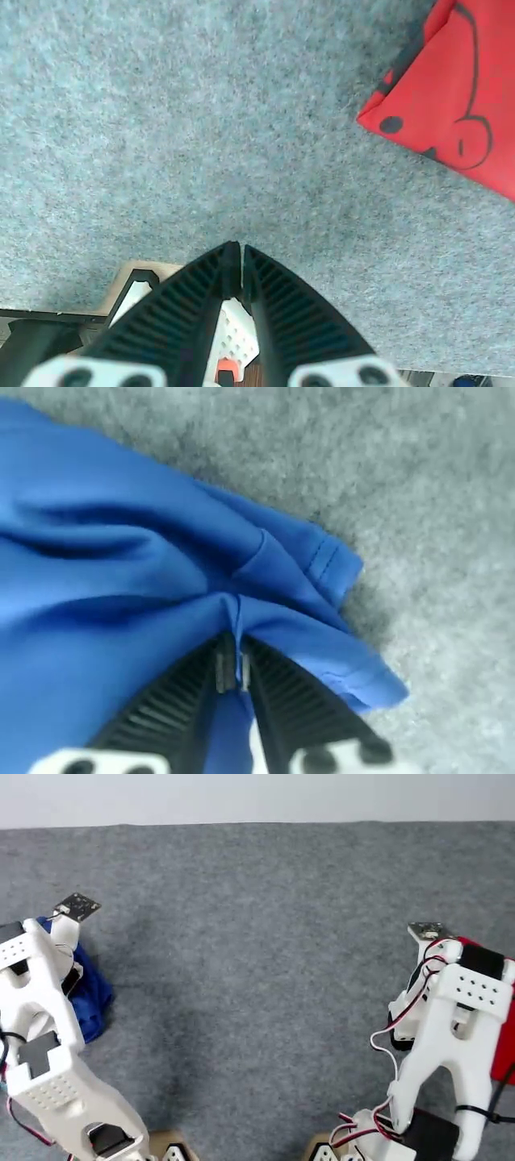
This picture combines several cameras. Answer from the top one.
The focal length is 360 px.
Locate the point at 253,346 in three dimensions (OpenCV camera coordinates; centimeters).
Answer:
(-0.9, 10.5, 25.0)

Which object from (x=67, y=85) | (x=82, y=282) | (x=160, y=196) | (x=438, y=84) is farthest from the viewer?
(x=82, y=282)

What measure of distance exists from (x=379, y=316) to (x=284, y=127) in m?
0.150

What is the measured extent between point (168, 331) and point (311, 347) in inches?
1.38

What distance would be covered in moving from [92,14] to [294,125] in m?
0.103

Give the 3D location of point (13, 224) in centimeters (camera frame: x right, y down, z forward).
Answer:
(-15.8, 1.9, 22.9)

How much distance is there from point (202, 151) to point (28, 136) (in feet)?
0.309

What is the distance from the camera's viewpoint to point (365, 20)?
0.154 metres

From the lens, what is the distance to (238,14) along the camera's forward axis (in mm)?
156

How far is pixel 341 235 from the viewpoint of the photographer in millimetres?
214

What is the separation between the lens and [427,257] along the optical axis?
21.8 cm

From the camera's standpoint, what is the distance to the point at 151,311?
0.094 m

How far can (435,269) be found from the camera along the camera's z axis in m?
0.223

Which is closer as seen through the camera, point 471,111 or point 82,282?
point 471,111

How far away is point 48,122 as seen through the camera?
190 millimetres

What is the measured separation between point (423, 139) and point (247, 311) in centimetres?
16.2

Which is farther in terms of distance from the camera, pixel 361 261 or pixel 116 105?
pixel 361 261

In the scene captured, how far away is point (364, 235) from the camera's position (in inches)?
8.38

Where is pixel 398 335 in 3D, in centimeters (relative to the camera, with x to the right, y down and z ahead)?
(9.3, 10.0, 25.7)

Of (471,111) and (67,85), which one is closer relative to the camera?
(471,111)

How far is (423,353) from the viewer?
0.870 feet

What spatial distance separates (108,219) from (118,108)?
0.239 feet

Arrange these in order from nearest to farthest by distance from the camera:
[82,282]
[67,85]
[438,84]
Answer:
[438,84]
[67,85]
[82,282]
